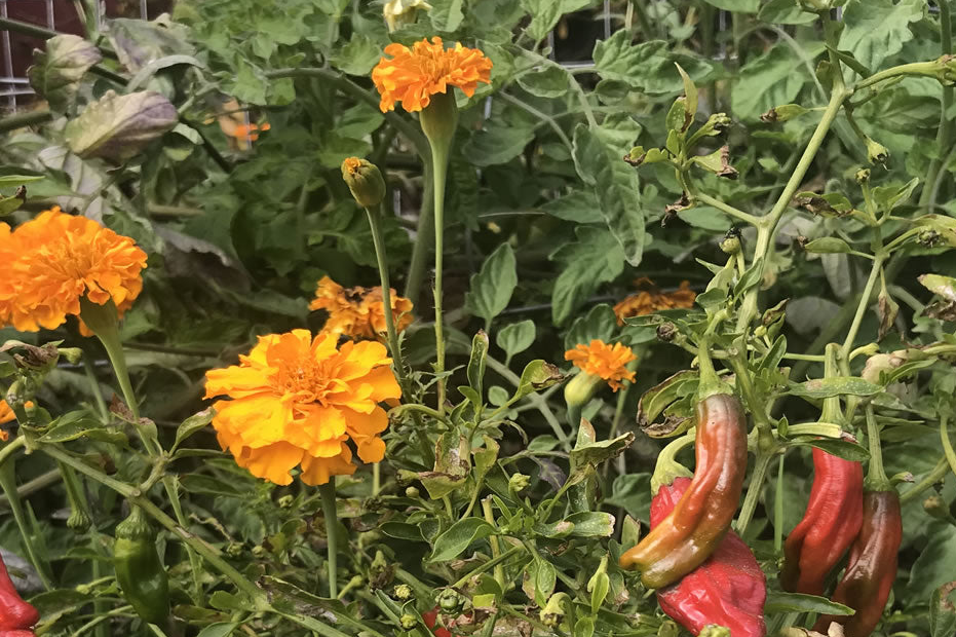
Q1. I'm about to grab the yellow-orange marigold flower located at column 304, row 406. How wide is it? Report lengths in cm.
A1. I'd say 6.7cm.

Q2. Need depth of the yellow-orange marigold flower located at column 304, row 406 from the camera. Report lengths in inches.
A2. The depth is 24.6in.

